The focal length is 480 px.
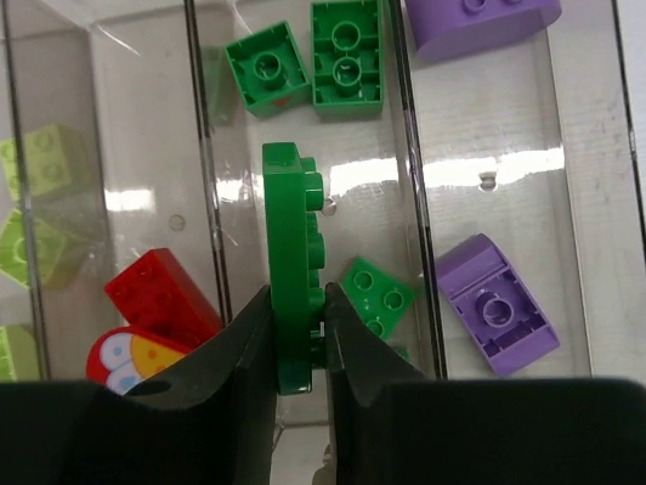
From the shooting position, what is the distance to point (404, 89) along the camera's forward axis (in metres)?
0.177

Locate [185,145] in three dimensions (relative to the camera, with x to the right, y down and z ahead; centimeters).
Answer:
(-7.2, -5.1, 24.8)

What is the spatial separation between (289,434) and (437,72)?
0.197 m

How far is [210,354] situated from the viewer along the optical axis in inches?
3.57

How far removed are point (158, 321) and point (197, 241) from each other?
0.046m

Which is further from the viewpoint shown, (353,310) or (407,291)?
(407,291)

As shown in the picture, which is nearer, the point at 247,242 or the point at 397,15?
the point at 397,15

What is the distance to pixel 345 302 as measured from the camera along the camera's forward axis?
4.86 inches

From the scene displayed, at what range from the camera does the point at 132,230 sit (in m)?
0.252

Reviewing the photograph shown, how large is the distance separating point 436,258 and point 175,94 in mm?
158

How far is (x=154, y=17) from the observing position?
24.7 cm

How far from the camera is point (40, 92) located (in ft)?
0.684

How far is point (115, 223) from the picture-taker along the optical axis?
0.253 meters

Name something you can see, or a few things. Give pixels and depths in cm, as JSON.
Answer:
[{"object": "green brick", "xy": [290, 230], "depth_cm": 11.4}]

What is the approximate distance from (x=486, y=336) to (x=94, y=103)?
229mm

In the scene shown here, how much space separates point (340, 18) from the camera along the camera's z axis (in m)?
0.213

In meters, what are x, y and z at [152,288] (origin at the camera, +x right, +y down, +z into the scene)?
(-0.081, 0.022, 0.228)

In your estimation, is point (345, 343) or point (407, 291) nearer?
point (345, 343)
